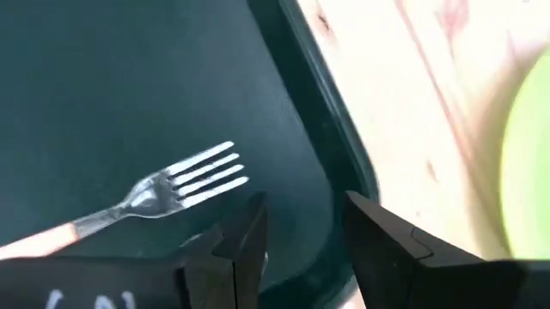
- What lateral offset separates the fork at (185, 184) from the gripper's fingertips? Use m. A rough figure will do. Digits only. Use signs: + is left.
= 0.06
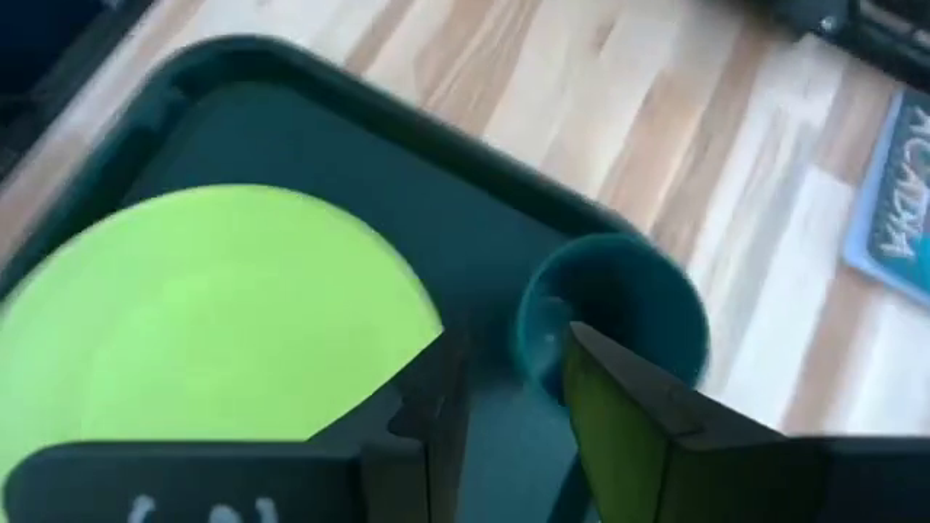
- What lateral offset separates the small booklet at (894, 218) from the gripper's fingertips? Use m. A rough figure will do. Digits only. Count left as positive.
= -0.31
